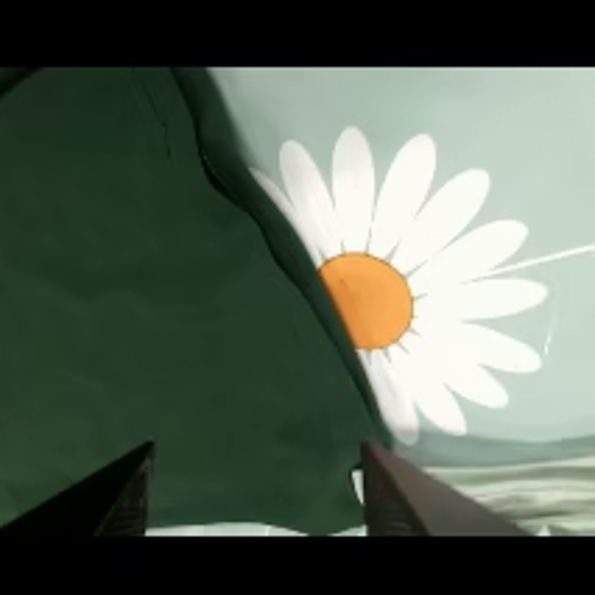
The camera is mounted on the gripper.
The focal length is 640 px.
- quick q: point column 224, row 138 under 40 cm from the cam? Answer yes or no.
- yes
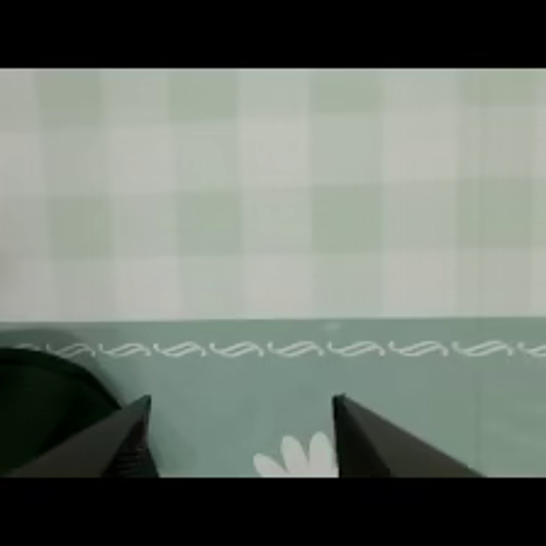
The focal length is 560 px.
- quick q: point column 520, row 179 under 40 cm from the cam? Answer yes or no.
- yes
